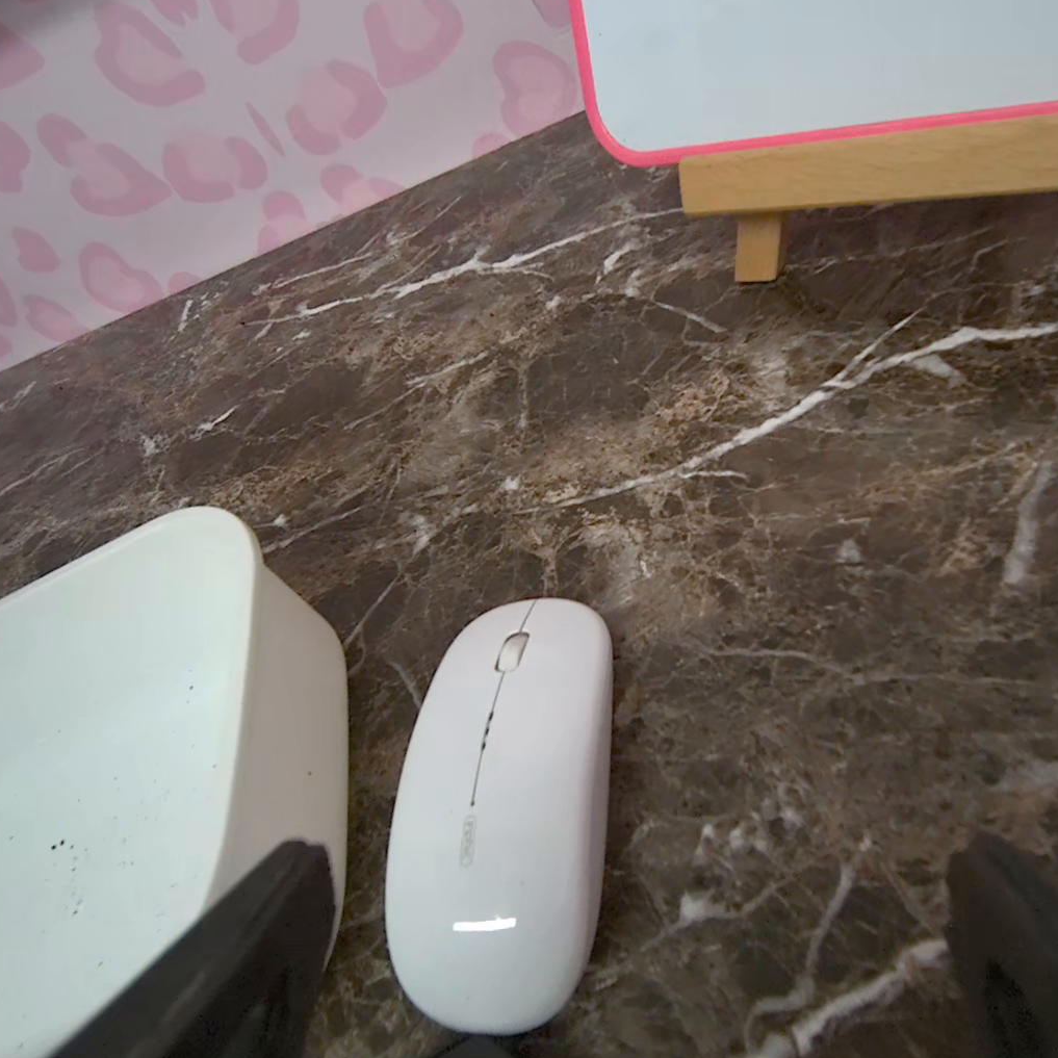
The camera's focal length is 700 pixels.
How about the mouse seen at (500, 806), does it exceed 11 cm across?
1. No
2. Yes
1.
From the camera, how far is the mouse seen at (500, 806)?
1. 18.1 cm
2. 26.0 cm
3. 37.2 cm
1.
